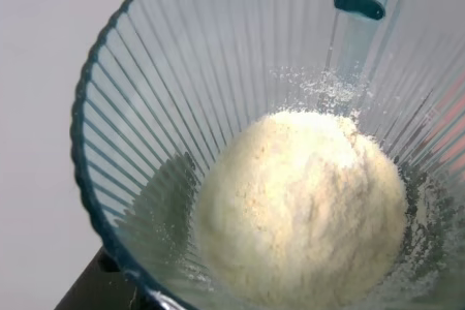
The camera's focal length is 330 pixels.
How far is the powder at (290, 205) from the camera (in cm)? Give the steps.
Physical size ≈ 7.9 cm
Endpoints: (225, 151), (380, 280)
Apparent size = √((380 - 225)² + (280 - 151)²) = 202 px
Depth = focal length × physical size / apparent size = 330 × 7.9 / 202 = 12.9 cm
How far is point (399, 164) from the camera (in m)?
0.13
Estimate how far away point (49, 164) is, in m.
0.42
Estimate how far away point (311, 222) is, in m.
0.12
